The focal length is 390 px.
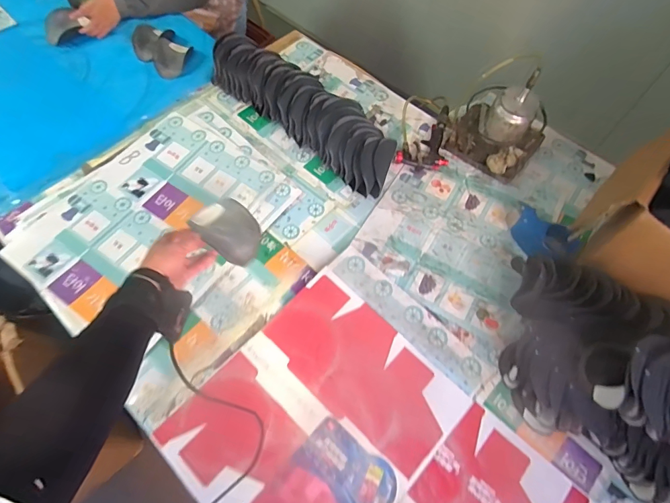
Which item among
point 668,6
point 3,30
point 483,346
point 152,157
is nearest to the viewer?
point 483,346

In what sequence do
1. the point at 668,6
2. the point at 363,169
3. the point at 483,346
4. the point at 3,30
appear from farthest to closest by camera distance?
the point at 668,6
the point at 3,30
the point at 363,169
the point at 483,346

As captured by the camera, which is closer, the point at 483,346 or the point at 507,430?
the point at 507,430

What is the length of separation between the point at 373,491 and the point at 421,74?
2.371 meters

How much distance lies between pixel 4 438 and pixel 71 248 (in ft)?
1.861

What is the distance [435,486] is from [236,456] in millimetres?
361

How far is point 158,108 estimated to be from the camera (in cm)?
112.7

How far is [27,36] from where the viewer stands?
1.234 meters

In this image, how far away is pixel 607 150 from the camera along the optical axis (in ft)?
5.746

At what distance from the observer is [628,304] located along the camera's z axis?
0.714m

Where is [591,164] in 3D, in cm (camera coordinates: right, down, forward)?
(71.9, -24.5, 110.0)

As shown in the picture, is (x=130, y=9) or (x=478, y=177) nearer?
(x=478, y=177)

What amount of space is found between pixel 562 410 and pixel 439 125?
2.522 ft

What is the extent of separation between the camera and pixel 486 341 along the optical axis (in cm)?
82.4

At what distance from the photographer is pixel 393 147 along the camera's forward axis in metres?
0.980

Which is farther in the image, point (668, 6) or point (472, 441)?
point (668, 6)

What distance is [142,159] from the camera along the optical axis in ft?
3.347

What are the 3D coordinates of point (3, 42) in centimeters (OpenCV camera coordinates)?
(-104.1, -65.4, 122.5)

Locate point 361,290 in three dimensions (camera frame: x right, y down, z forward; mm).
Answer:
(57, 86, 857)

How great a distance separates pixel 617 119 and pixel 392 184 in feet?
4.417

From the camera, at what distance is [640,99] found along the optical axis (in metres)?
1.615

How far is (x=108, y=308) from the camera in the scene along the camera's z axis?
51.2 centimetres
